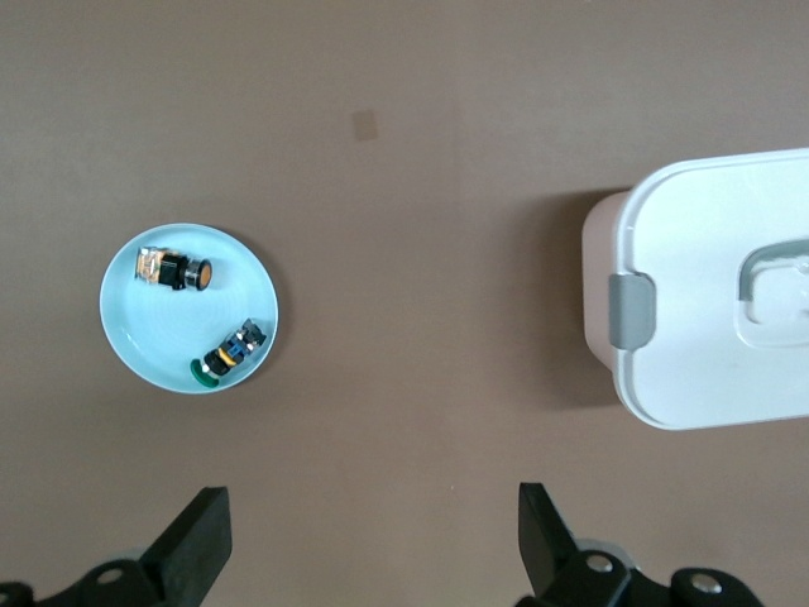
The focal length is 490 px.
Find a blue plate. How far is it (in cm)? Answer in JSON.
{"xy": [158, 328], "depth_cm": 54.0}
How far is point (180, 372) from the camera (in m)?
0.548
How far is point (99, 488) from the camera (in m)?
0.571
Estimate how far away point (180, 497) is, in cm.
58.0
